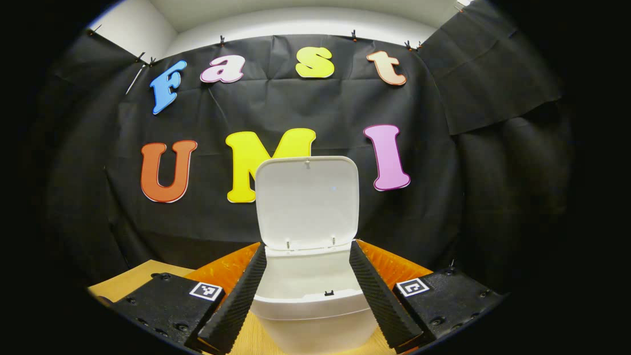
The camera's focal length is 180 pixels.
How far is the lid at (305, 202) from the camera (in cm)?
31.1
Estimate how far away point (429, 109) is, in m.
0.68
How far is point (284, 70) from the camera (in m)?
0.70
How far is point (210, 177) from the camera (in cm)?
59.7
